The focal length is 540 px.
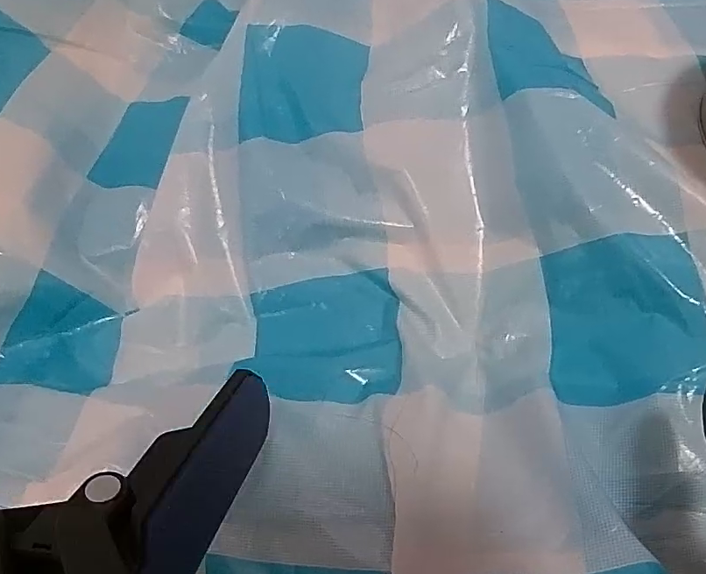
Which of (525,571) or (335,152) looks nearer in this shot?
(525,571)

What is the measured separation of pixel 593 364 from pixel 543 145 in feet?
0.238

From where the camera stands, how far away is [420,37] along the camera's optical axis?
196mm

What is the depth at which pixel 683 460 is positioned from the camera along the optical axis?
11.2 centimetres

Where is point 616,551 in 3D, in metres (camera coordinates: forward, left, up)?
(0.094, -0.051, -0.057)

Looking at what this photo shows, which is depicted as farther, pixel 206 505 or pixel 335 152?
pixel 335 152

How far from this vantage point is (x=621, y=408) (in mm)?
127

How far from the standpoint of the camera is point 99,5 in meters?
0.245

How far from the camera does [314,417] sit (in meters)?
0.150

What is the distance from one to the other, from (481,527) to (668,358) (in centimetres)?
7.1

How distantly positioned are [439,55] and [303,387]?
0.127 meters

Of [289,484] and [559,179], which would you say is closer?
[289,484]

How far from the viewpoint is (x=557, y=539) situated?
0.329ft

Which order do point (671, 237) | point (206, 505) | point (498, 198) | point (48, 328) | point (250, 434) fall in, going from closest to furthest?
point (206, 505), point (250, 434), point (671, 237), point (498, 198), point (48, 328)

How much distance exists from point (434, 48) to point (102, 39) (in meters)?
0.182

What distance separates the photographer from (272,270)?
0.615 feet

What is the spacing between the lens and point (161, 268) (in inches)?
7.73

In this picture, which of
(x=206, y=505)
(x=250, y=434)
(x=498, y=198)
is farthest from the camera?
(x=498, y=198)

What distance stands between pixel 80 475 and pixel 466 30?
199mm

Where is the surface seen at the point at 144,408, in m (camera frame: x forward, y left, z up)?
(0.160, 0.067, -0.039)

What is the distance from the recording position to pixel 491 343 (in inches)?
6.06

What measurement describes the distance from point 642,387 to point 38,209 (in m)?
0.225

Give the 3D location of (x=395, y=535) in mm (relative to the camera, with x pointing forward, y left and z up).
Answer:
(110, -7, -55)
